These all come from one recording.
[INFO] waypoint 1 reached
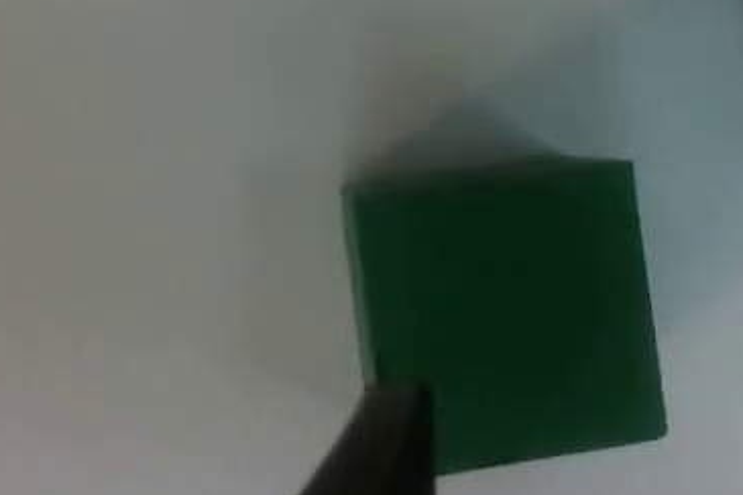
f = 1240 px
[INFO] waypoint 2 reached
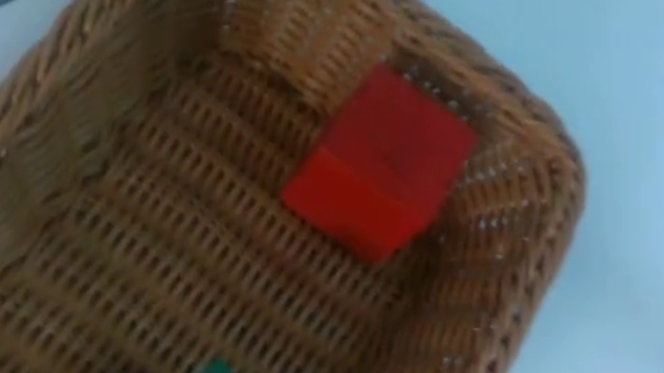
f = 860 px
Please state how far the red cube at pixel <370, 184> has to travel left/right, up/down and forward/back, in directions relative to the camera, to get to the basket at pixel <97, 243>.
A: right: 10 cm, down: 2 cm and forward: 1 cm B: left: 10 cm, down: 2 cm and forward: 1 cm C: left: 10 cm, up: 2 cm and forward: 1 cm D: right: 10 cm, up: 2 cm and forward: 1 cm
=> B
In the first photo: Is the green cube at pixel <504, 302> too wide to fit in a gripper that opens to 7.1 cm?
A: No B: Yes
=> A
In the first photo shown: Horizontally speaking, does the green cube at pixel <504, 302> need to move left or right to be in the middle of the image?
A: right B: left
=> B
